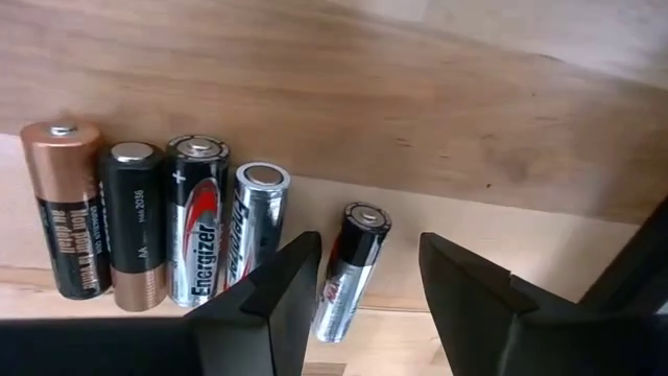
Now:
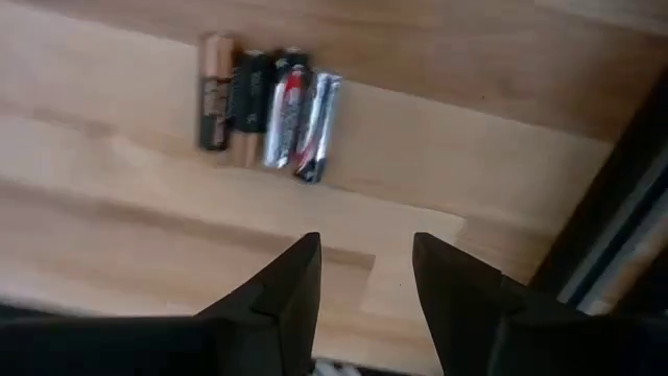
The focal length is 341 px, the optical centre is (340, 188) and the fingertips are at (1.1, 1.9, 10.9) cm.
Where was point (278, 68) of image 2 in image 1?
[176, 179]
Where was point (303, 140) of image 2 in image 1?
[234, 272]
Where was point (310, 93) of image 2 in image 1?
[235, 210]
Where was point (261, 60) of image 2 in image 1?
[141, 174]
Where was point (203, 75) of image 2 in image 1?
[40, 197]
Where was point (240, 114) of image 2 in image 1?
[119, 249]
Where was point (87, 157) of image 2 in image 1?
out of view
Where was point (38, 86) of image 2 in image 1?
out of view
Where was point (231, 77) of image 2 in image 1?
[92, 197]
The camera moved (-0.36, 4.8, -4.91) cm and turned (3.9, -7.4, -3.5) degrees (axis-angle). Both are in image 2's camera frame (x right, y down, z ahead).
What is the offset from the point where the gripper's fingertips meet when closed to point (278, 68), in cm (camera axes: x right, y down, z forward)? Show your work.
In image 1: (176, 179)
Lens distortion: small
Without the rotation = (176, 179) rotated by (-3.9, 7.4, 3.5) degrees = (227, 194)
Shift in y = 194 - 68 = 126 px
Pixels from centre = 194 - 188 = 6 px
Depth = (focal length * move down - pixels from centre * move ahead) / shift = (341 * 4.8 - 6 * (-4.91)) / 126 = (1636.8 - (-29.46)) / 126 = 1666.26 / 126 = 13.2 cm
Right of the camera = (x - centre x) * depth / focal length = (278 - 340) * 13.2 / 341 = -2.4 cm
Down from the camera = (y - centre y) * depth / focal length = (68 - 188) * 13.2 / 341 = -4.6 cm
Offset = (right, down, depth) - fingertips = (-2.4, -4.6, 13.2) - (1.1, 1.9, 10.9) = (-3.5, -6.5, 2.3) cm
Between the fingers? no
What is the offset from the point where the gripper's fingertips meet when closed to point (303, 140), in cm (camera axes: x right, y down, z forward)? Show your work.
In image 1: (234, 272)
Lens distortion: small
Without the rotation = (234, 272) rotated by (-3.9, 7.4, 3.5) degrees = (274, 289)
Shift in y = 289 - 140 = 149 px
Pixels from centre = 289 - 188 = 101 px
Depth = (focal length * move down - pixels from centre * move ahead) / shift = (341 * 4.8 - 101 * (-4.91)) / 149 = (1636.8 - (-495.91)) / 149 = 2132.71 / 149 = 14.3 cm
Right of the camera = (x - centre x) * depth / focal length = (303 - 340) * 14.3 / 341 = -1.6 cm
Down from the camera = (y - centre y) * depth / focal length = (140 - 188) * 14.3 / 341 = -2.0 cm
Offset = (right, down, depth) - fingertips = (-1.6, -2.0, 14.3) - (1.1, 1.9, 10.9) = (-2.7, -3.9, 3.4) cm
Between the fingers? no
